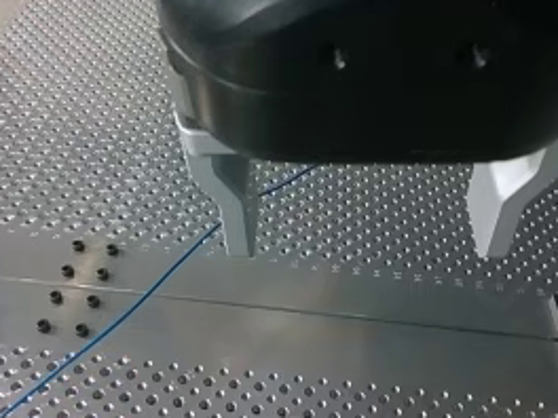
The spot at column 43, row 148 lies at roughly 69.4 cm from the camera.
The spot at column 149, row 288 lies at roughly 57.0 cm from the camera.
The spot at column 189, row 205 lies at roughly 65.0 cm from the camera.
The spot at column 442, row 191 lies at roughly 70.4 cm from the camera.
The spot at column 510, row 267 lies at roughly 62.7 cm from the camera.
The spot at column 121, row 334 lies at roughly 53.2 cm from the camera.
